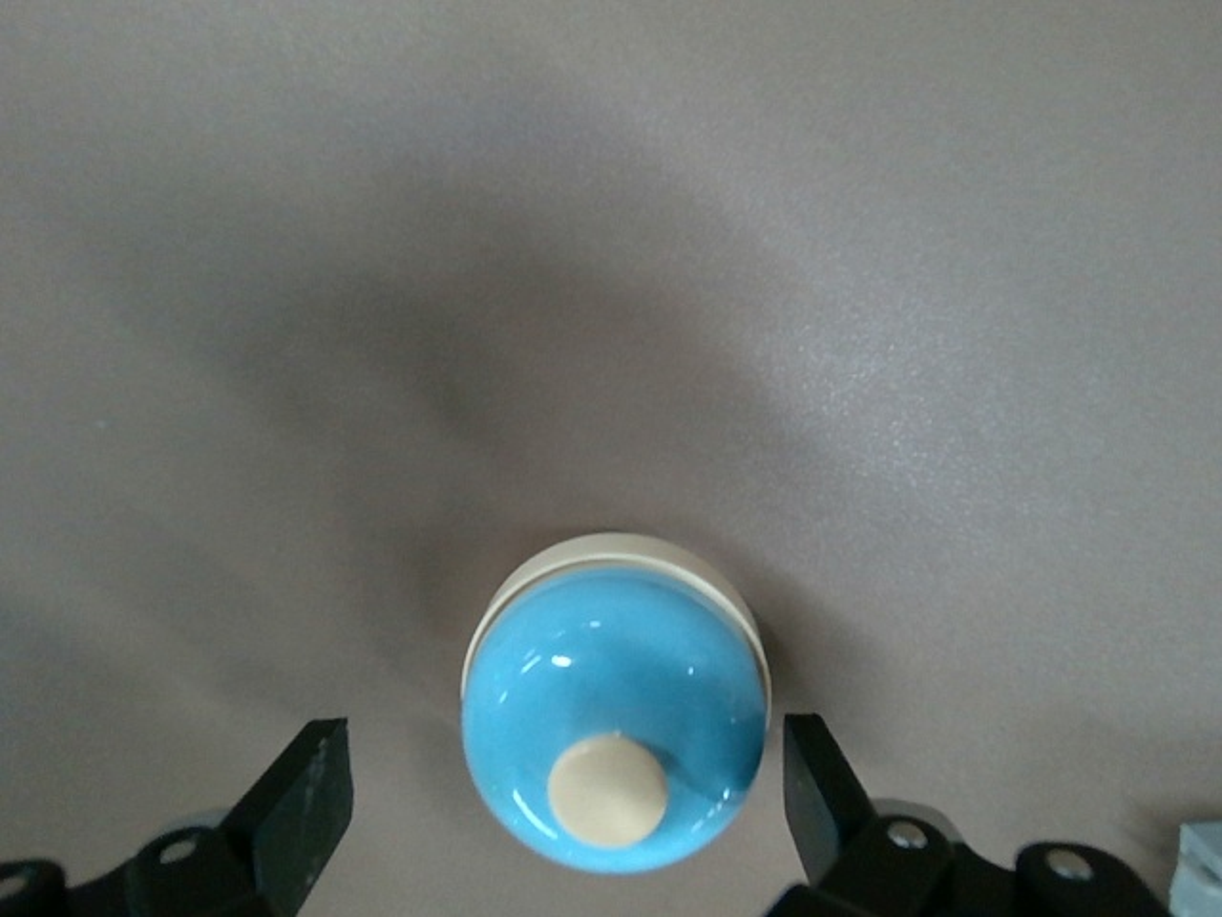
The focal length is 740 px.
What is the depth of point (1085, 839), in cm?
16.0
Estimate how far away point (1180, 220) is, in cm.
13.6
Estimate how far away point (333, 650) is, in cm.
16.2
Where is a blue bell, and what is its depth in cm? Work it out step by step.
Pixel: (615, 698)
Edge pixels: (615, 533), (615, 874)
Size in pixels = 874 - 533 = 341 px
Actual size ~ 6.1 cm
Depth = focal length * actual size / size in pixels = 740 * 6.1 / 341 = 13.2 cm
